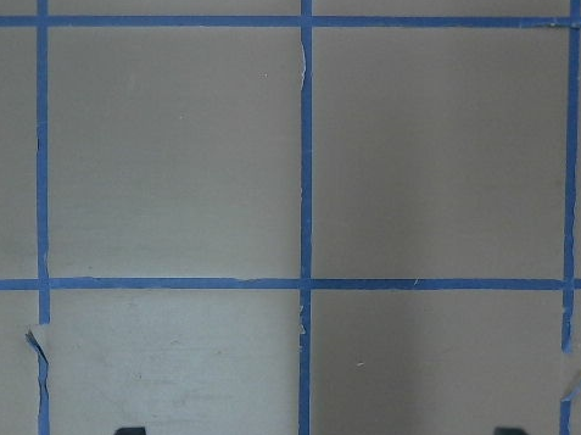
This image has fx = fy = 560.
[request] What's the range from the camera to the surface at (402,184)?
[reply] The depth is 52.0 cm.
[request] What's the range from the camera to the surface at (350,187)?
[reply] The depth is 51.9 cm.
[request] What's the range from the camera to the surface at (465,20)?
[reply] The depth is 52.2 cm.
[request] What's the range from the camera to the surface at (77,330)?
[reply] The depth is 51.1 cm.
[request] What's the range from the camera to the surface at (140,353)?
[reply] The depth is 51.3 cm.
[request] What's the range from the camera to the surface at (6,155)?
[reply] The depth is 51.0 cm.
